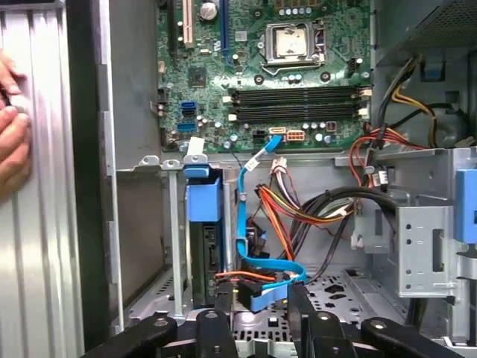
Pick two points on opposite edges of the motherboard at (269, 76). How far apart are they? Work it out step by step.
Real size ≈ 25.0 cm
Endpoints: (158, 76), (370, 76)
Apparent size = 370 − 158 = 212 px
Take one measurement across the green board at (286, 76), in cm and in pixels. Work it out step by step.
Real size ≈ 24.9 cm
Endpoints: (159, 76), (370, 76)
Apparent size = 370 − 159 = 211 px
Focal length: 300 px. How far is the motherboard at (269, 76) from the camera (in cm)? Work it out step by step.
Depth = focal length × real size / apparent size = 300 × 25.0 / 212 = 35.4 cm
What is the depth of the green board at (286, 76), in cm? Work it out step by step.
Depth = focal length × real size / apparent size = 300 × 24.9 / 211 = 35.4 cm
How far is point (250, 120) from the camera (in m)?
0.344
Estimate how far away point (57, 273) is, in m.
0.403
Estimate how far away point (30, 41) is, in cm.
38.9
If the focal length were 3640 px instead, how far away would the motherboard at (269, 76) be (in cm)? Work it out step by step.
Depth = focal length × real size / apparent size = 3640 × 25.0 / 212 = 429.2 cm
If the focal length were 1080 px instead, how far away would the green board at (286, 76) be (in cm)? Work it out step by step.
Depth = focal length × real size / apparent size = 1080 × 24.9 / 211 = 127.5 cm
